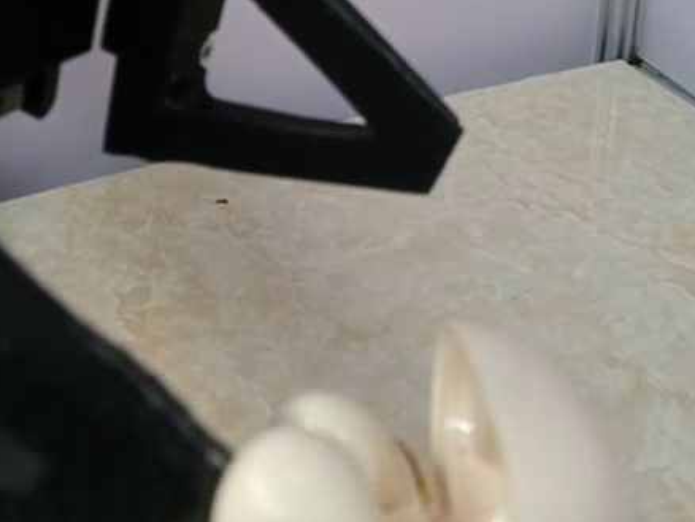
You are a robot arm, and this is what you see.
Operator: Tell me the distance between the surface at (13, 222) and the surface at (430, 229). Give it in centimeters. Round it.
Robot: Approximately 36 cm.
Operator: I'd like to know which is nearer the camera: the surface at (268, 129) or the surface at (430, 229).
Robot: It looks like the surface at (268, 129) is nearer.
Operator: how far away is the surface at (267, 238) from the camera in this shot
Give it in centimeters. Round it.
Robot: The surface at (267, 238) sits about 63 cm away.
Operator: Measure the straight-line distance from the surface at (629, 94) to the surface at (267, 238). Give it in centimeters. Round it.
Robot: Around 42 cm, point to point.
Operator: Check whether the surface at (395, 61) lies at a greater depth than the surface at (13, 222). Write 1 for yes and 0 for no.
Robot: 0
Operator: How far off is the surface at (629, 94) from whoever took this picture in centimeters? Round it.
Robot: Maybe 80 cm.
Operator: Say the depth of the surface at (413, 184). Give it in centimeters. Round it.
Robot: The depth is 15 cm.
